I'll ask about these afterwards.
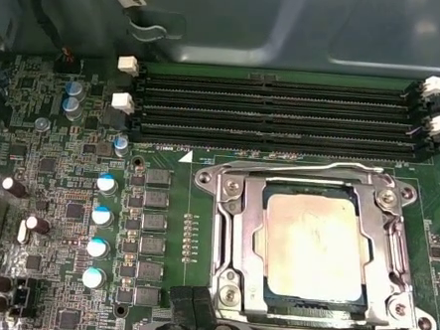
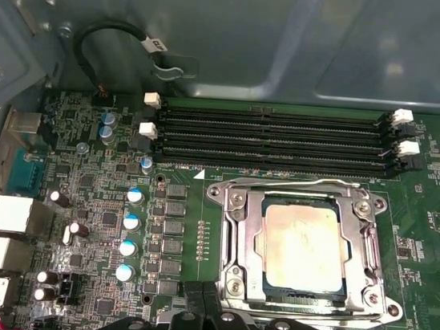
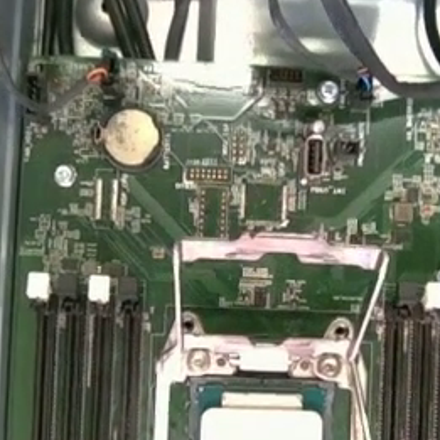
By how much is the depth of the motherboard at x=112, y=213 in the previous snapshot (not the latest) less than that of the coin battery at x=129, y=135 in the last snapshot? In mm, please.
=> 59
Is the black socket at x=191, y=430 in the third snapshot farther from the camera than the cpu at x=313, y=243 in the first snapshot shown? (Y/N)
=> Y
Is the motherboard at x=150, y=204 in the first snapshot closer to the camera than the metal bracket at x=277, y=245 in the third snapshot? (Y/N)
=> Y
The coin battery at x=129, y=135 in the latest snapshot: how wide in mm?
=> 23
